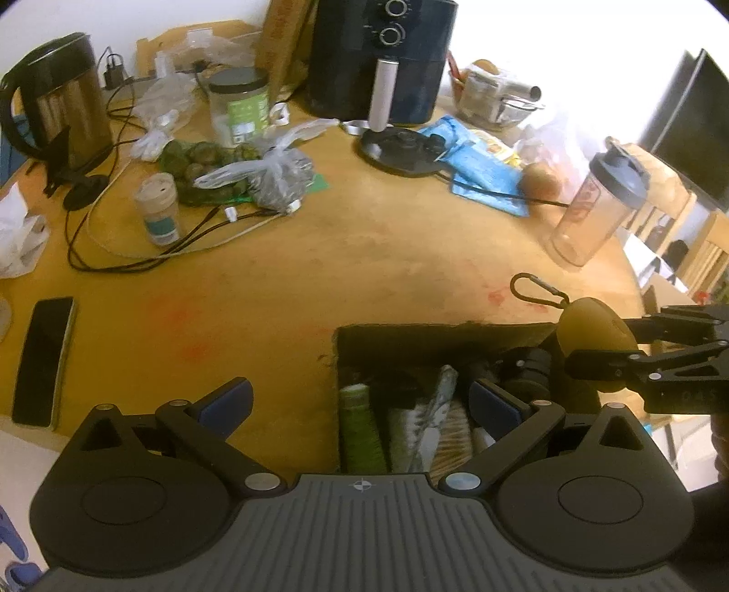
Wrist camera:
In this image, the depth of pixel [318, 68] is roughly 471 mm.
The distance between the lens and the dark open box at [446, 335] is 250 mm.
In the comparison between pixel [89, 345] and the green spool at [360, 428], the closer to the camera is the green spool at [360, 428].
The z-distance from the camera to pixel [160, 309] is 289 mm.
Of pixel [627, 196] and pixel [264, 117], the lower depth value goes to pixel [627, 196].
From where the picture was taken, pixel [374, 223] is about 392 mm away.
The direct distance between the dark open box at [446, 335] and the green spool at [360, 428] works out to 96 mm.
